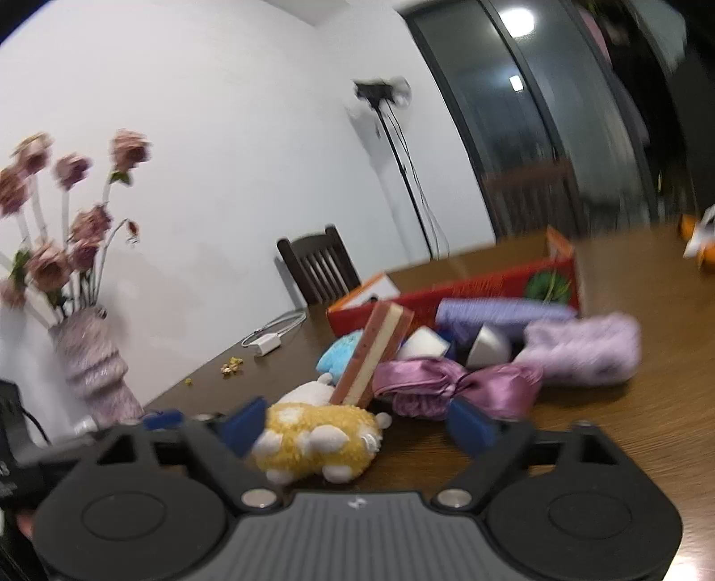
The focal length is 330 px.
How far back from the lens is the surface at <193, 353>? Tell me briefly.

Roughly 30.4 inches from the viewpoint.

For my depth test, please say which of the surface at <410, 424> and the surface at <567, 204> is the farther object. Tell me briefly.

Farther: the surface at <567, 204>

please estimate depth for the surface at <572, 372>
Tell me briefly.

It's roughly 7.9 inches from the lens.

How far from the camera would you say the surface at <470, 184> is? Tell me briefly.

Estimated at 71.5 inches.

